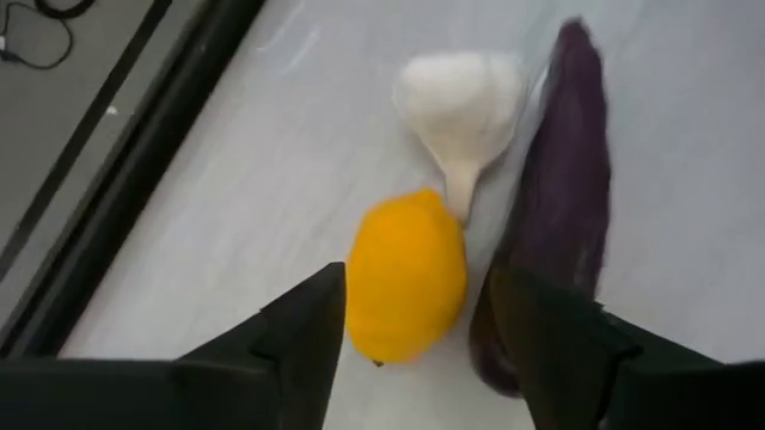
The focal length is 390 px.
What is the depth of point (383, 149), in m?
0.19
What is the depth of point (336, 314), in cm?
9.0
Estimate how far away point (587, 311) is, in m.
0.07
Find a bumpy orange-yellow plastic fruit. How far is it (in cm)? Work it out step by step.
Location: (408, 266)
Edges: (405, 361), (408, 195)
Size in pixels = sqrt((408 - 405)^2 + (361 - 195)^2) = 166 px
Physical size: about 5.9 cm
Distance = focal length * physical size / size in pixels = 390 * 5.9 / 166 = 13.9 cm
